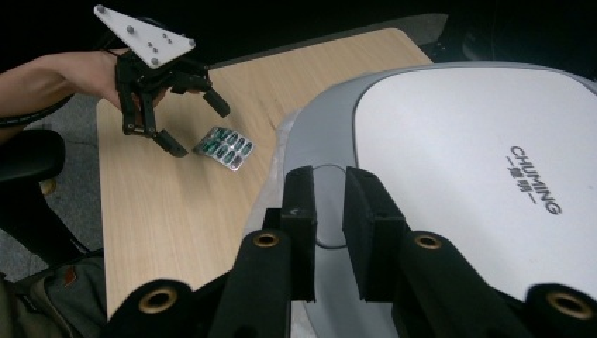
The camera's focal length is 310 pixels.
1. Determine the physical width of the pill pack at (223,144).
7.3 centimeters
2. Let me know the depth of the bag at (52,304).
41.6 centimeters
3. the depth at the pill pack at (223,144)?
45.6 centimeters
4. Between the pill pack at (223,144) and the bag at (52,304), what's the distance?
31.9 centimeters
